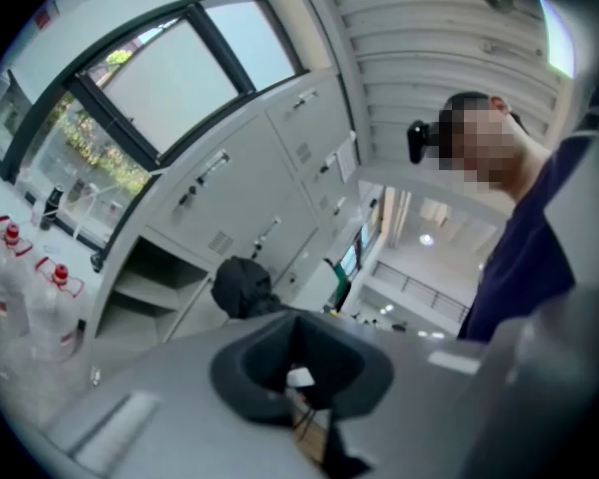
Point <398, 250> vs point <282, 198>, which is nearer the lens? Tell me briefly.
Point <282, 198>, I think.
Which lies at a shorter distance from the camera: point <324, 254> or point <395, 119>? Tell me briefly.
Closer: point <324, 254>
How far does point <248, 206> sit from point <369, 251>? Tell me briefly.
Approximately 5917mm.
how far away is point <321, 260> from the camera in this shot
Answer in a sentence.
Its depth is about 986mm.
between point <248, 206> and point <369, 251> which is further from camera
Tell me briefly.
point <369, 251>
How far would I have to move to get from point <324, 254> to point <395, 119> in a straight line? Tell me briefly.
About 1585mm apart.
